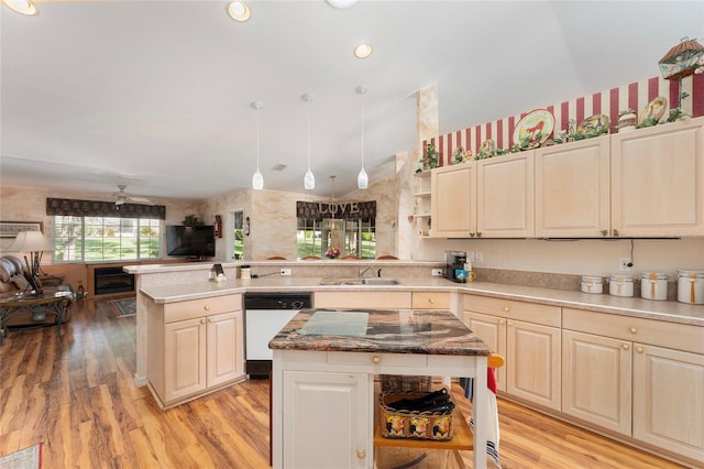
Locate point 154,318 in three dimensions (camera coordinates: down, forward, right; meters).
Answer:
(0.70, 2.31, -1.63)

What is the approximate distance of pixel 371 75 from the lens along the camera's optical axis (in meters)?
2.76

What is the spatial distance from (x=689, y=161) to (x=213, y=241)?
316 inches

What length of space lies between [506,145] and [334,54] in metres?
1.81

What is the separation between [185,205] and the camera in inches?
310

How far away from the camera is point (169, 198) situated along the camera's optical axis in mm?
7512

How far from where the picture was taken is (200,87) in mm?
2676

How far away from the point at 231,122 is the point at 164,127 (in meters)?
0.77

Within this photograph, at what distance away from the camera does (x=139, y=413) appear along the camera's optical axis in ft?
6.93

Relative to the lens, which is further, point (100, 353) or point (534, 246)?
point (100, 353)

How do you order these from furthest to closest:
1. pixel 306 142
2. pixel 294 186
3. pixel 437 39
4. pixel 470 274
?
pixel 294 186
pixel 306 142
pixel 470 274
pixel 437 39

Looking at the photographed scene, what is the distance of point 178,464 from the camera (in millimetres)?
1639

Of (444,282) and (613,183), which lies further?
(444,282)

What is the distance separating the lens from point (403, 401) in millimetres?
1283

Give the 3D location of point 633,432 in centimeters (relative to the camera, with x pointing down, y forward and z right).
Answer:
(122, 173, 174)

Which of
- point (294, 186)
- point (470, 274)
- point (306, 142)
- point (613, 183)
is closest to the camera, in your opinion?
point (613, 183)

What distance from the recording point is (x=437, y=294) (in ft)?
8.26

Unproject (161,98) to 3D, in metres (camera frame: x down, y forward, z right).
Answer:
(-1.34, 2.77, -1.89)

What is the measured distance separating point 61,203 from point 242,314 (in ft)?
21.1

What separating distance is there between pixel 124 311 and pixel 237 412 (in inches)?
178

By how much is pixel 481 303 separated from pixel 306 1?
262 cm

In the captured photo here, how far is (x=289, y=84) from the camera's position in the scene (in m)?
2.79

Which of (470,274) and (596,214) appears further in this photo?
(470,274)
